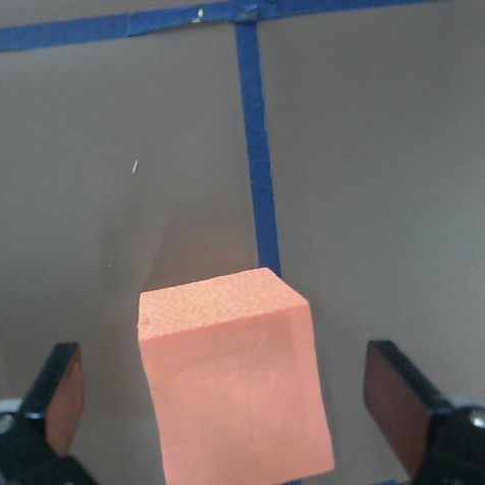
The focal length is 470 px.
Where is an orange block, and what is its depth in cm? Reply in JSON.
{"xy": [227, 341], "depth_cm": 14.6}
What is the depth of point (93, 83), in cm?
19.9
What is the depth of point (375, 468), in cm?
23.0
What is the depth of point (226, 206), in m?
0.21
